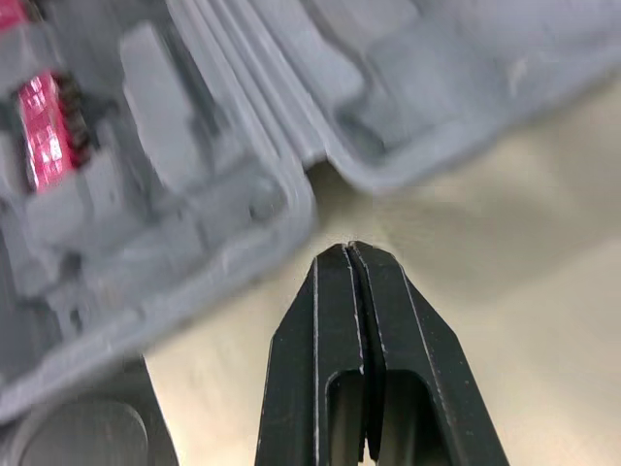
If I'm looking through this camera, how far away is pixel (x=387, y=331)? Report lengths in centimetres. 6.2 centimetres.
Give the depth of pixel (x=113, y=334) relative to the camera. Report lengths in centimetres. Looks like 11.4 centimetres.
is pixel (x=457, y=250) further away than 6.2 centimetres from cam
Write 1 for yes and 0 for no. 1
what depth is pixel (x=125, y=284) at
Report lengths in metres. Approximately 0.126 metres.
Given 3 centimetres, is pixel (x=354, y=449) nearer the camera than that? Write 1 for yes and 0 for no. 0
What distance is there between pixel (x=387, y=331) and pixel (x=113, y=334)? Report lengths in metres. 0.090 metres
